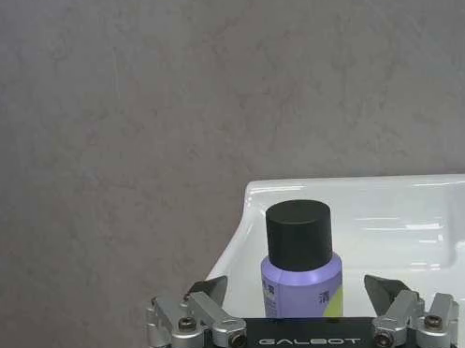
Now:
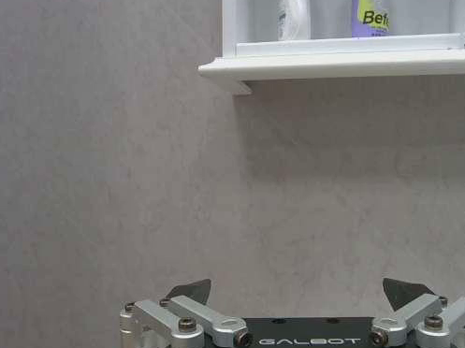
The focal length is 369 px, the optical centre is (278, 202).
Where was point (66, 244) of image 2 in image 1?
out of view
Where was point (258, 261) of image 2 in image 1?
[214, 81]
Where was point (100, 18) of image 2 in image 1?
out of view
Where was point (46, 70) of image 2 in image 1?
out of view
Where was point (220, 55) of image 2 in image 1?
out of view
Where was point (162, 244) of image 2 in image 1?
[81, 76]
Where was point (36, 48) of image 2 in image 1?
out of view
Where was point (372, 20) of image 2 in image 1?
out of view
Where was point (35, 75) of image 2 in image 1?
out of view
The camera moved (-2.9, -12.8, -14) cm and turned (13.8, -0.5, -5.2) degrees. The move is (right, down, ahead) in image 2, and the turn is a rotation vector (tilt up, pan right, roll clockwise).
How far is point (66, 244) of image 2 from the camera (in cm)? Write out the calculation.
In image 1: out of view, so can't triangulate
Estimated depth ≈ 62.4 cm
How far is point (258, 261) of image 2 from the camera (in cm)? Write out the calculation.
In image 1: (214, 81)
Lens distortion: small
Without the rotation = (214, 81) rotated by (-13.8, 0.5, 5.2) degrees = (227, 169)
Shift in y = 169 − 261 = -92 px
Pixels from centre = 169 − 202 = -33 px
Depth = (focal length × move down − pixels from centre × move ahead) ÷ shift = (369 × (-12.8) − (-33) × (-14)) ÷ (-92) = (-4723.2 − 462) ÷ (-92) = -5185.2 ÷ (-92) = 56.4 cm
